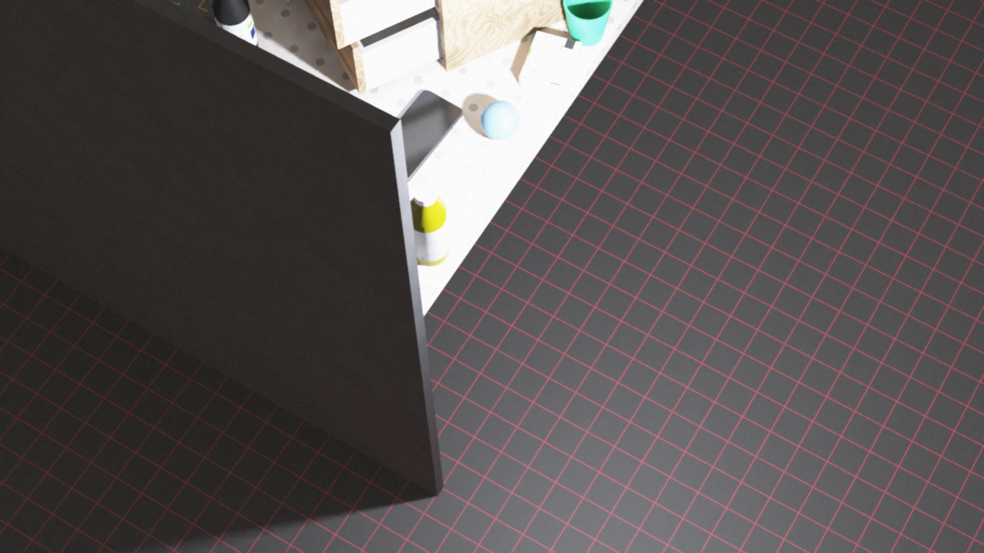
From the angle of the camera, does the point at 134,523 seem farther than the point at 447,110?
Yes

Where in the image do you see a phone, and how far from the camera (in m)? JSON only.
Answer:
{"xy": [426, 127], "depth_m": 2.463}

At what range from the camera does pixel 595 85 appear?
326.4 cm

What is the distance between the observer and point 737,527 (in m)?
2.852

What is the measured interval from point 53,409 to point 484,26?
1072mm

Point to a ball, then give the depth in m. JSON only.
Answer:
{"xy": [500, 120], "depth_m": 2.414}

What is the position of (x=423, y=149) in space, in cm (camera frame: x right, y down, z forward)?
(-9.6, -18.0, 244.6)

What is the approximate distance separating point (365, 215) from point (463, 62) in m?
0.483

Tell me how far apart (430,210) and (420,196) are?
0.028m

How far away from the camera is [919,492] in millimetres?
2874

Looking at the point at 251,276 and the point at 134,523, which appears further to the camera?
the point at 134,523

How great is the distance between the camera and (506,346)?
3.013 meters

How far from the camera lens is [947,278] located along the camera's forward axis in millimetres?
3060

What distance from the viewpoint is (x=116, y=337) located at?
303.4 centimetres

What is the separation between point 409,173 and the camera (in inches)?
95.59

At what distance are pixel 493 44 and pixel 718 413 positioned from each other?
2.657ft

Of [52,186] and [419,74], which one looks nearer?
[419,74]

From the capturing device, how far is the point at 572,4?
2.515m

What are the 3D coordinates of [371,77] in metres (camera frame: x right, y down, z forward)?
(-0.171, -0.284, 2.467)
